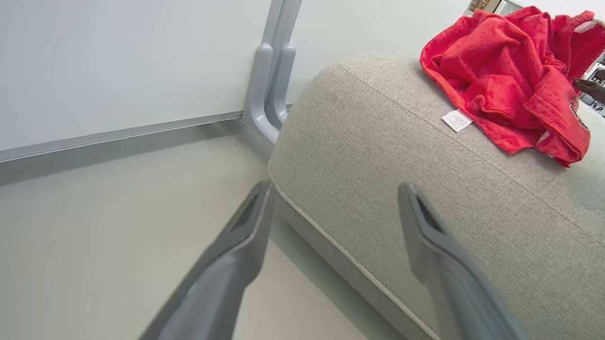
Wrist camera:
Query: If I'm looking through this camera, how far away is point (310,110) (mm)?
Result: 425
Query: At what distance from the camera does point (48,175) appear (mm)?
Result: 511
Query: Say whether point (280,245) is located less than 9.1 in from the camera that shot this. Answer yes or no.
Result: No.
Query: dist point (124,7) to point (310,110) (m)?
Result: 0.287
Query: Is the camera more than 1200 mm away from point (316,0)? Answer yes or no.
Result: No.
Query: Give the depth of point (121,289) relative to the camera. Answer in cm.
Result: 41.6
